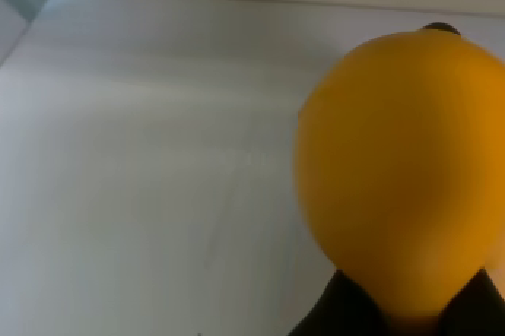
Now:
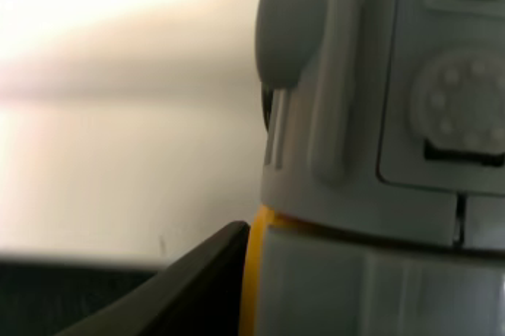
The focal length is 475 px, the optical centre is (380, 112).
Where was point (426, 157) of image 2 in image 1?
moved
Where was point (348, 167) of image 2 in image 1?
moved
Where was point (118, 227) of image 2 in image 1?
out of view
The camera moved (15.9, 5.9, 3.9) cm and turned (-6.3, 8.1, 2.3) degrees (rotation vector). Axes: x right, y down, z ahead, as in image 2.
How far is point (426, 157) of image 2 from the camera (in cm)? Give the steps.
In image 1: it moved, so can't triangulate
Depth ≈ 6.0 cm
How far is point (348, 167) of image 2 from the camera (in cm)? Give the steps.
In image 1: it moved, so can't triangulate
Depth ≈ 6.1 cm
